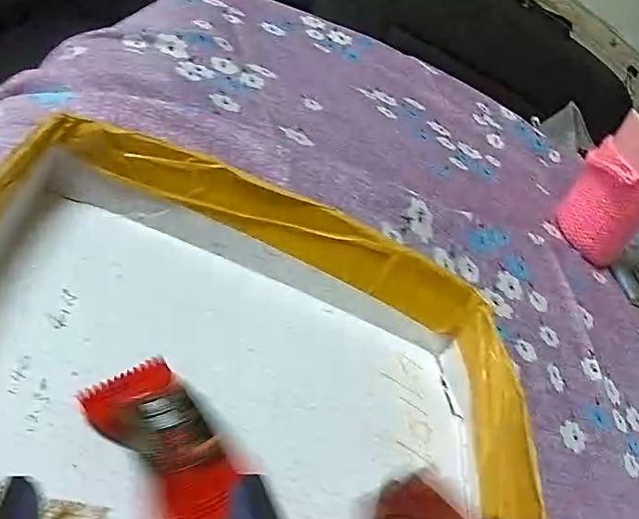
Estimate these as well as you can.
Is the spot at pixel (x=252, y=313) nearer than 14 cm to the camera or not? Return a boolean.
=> False
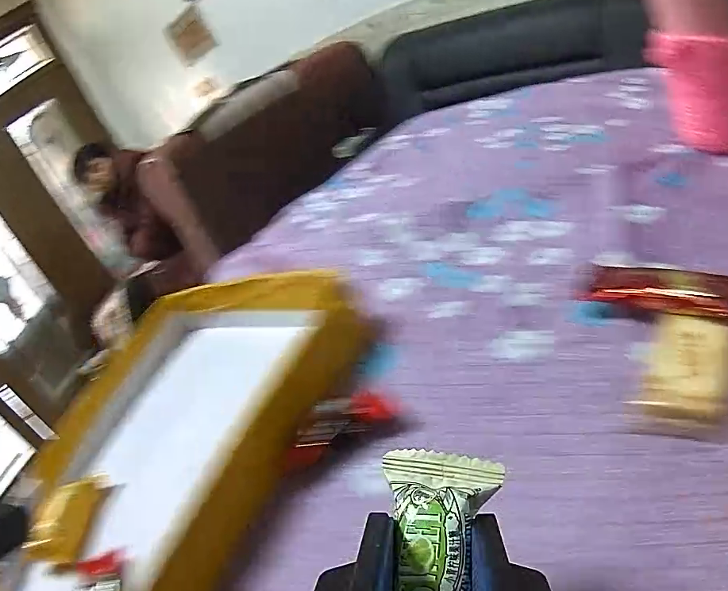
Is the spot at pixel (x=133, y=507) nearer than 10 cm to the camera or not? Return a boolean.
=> False
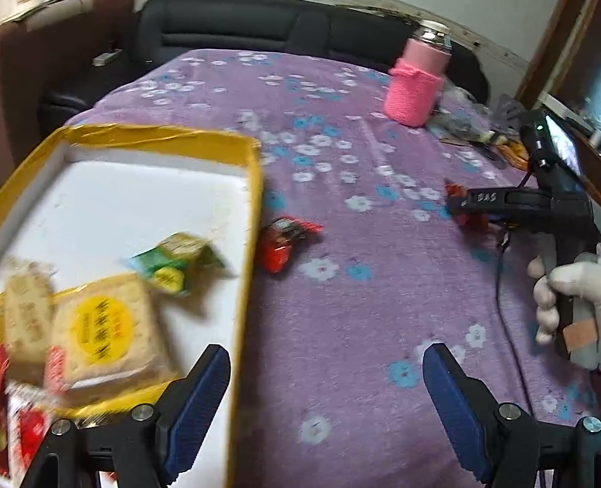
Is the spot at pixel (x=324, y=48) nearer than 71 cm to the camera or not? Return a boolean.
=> False
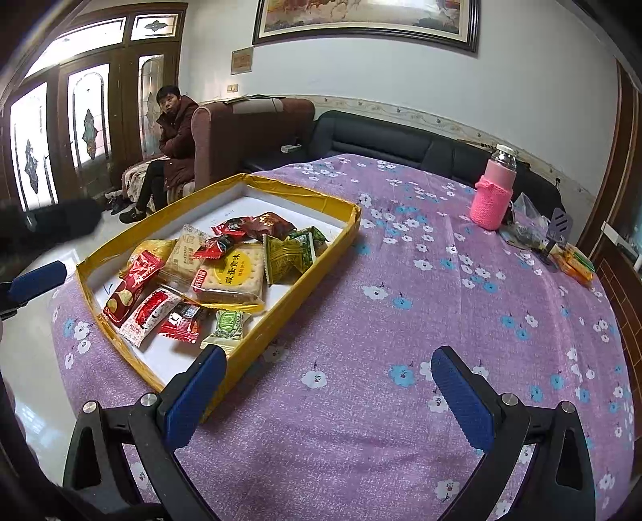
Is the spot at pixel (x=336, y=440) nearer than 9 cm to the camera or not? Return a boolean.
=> False
